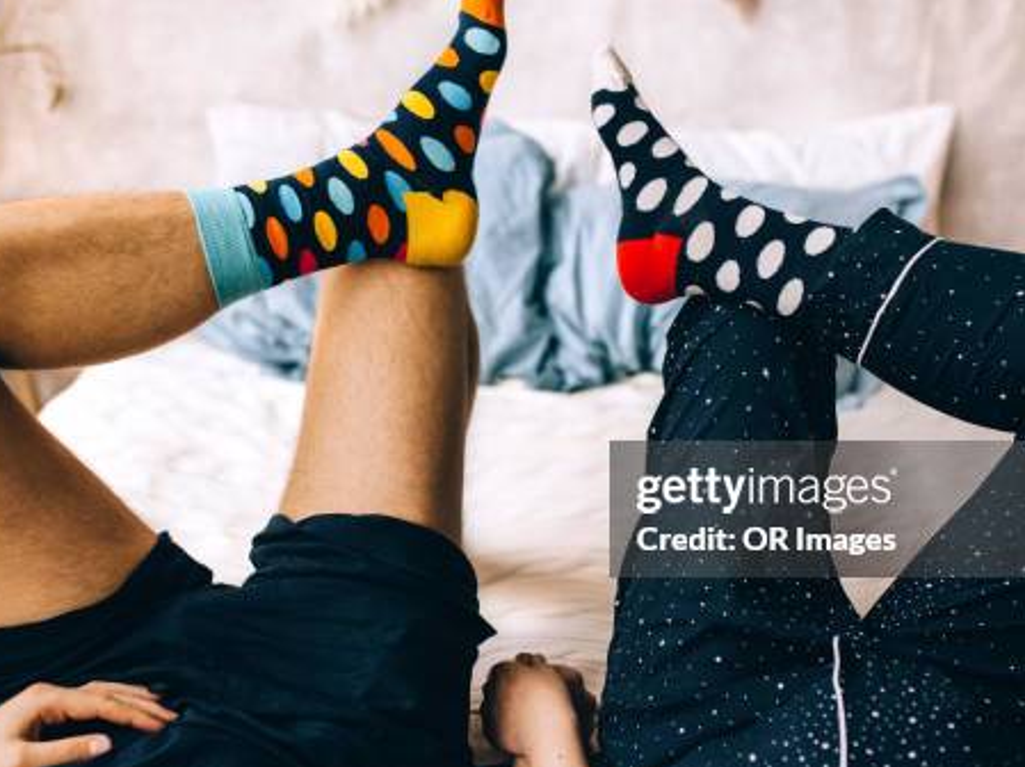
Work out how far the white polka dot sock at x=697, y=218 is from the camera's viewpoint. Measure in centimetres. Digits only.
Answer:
138.6
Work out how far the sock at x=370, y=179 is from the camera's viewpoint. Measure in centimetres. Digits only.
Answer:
133.8
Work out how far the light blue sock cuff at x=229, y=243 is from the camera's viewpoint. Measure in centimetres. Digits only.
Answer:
123.4
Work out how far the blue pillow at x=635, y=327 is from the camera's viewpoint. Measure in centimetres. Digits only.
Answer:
213.5
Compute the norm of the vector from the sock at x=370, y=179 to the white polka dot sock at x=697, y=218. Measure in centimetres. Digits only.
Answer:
28.3
